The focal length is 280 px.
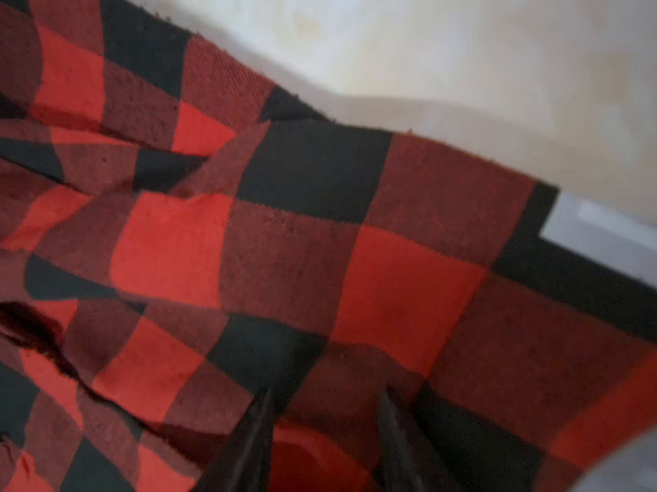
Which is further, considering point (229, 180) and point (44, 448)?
point (44, 448)

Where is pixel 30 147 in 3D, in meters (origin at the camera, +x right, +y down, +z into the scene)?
(-0.129, -0.040, 0.117)

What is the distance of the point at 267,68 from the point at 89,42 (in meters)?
0.07

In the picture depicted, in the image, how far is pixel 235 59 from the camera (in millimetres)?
101

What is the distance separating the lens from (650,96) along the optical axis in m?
0.08

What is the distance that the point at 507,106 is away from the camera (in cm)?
8.7

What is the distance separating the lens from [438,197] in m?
0.09

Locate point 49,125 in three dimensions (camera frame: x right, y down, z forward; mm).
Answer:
(-120, -49, 117)

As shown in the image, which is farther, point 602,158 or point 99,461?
point 99,461

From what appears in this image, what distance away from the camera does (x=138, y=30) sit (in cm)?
10.6

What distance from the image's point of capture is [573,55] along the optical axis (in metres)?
0.08

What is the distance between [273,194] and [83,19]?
107 mm

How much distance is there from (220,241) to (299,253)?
29 millimetres

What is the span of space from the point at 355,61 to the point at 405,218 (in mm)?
56

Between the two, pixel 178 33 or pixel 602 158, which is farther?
pixel 178 33

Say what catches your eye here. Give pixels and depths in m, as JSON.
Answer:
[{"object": "flannel", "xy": [315, 255], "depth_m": 0.096}]

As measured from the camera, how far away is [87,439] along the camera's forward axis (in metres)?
0.13

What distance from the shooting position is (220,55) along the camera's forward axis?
0.10 metres
